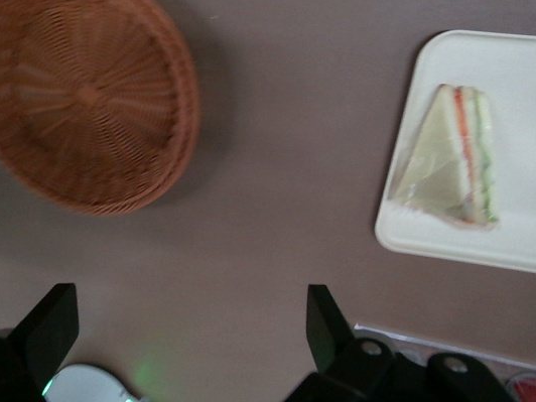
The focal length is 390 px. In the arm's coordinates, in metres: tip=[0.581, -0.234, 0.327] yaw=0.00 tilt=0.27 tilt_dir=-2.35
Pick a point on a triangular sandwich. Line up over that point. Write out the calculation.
Triangular sandwich: pixel (457, 155)
Where the gripper would land: (264, 115)
Error right in the picture ≈ 0.219 m
Error up in the picture ≈ -0.038 m
Picture right, in the arm's axes = (cos(yaw), sin(yaw)) = (cos(0.00), sin(0.00)) = (1.000, 0.000)
Picture up, in the arm's axes = (-sin(yaw), cos(yaw)) = (0.000, 1.000)
Move = error right × picture right + error up × picture up = 0.219 × (1.000, 0.000) + (-0.038) × (0.000, 1.000) = (0.219, -0.038) m
Goal = tip + move = (0.581, -0.234) + (0.219, -0.038) = (0.800, -0.272) m
Length of the move = √(0.219² + (-0.038)²) = 0.222 m
Lined up before moving (within 0.02 m)? 0.222 ≥ 0.02, so no
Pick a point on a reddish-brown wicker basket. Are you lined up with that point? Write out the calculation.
Reddish-brown wicker basket: pixel (81, 85)
Where the gripper would land: (264, 115)
Error right in the picture ≈ -0.226 m
Error up in the picture ≈ 0.034 m
Picture right, in the arm's axes = (cos(yaw), sin(yaw)) = (cos(0.00), sin(0.00)) = (1.000, 0.000)
Picture up, in the arm's axes = (-sin(yaw), cos(yaw)) = (0.000, 1.000)
Move = error right × picture right + error up × picture up = -0.226 × (1.000, 0.000) + 0.034 × (0.000, 1.000) = (-0.226, 0.034) m
Goal = tip + move = (0.581, -0.234) + (-0.226, 0.034) = (0.355, -0.200) m
Length of the move = √((-0.226)² + 0.034²) = 0.229 m
Lined up (within 0.02 m)? 0.229 ≥ 0.02, so no
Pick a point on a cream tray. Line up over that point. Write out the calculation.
Cream tray: pixel (515, 79)
Where the gripper would land: (264, 115)
Error right in the picture ≈ 0.258 m
Error up in the picture ≈ 0.048 m
Picture right, in the arm's axes = (cos(yaw), sin(yaw)) = (cos(0.00), sin(0.00)) = (1.000, 0.000)
Picture up, in the arm's axes = (-sin(yaw), cos(yaw)) = (0.000, 1.000)
Move = error right × picture right + error up × picture up = 0.258 × (1.000, 0.000) + 0.048 × (0.000, 1.000) = (0.258, 0.048) m
Goal = tip + move = (0.581, -0.234) + (0.258, 0.048) = (0.839, -0.186) m
Length of the move = √(0.258² + 0.048²) = 0.262 m
Lined up before moving (within 0.02 m)? 0.262 ≥ 0.02, so no
